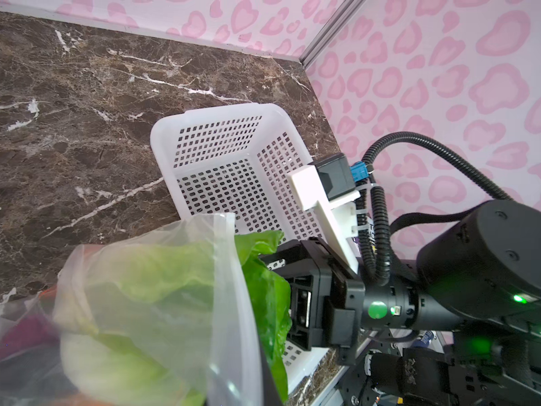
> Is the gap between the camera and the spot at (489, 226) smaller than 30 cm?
Yes.
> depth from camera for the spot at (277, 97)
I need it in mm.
612 mm.
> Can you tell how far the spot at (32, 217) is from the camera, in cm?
24.5 cm.
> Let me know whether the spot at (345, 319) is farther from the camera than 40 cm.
No.
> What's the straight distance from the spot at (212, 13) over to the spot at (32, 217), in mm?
513 mm.
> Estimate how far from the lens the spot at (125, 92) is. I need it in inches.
14.4 in.
